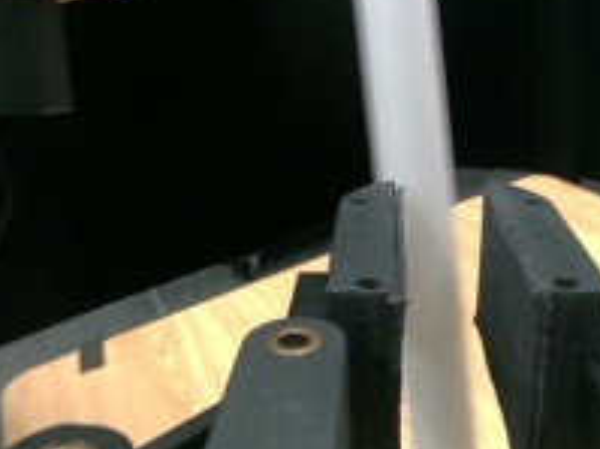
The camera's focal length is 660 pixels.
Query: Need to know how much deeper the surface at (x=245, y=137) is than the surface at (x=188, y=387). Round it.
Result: 3 feet
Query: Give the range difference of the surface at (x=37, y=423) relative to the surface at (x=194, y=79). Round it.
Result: -3 feet
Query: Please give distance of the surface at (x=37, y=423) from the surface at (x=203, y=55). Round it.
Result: 3 feet
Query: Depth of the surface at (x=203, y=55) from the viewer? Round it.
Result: 5 feet
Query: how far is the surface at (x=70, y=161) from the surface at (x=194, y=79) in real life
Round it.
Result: 1 foot
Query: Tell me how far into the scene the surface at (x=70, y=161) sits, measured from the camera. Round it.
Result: 4 feet
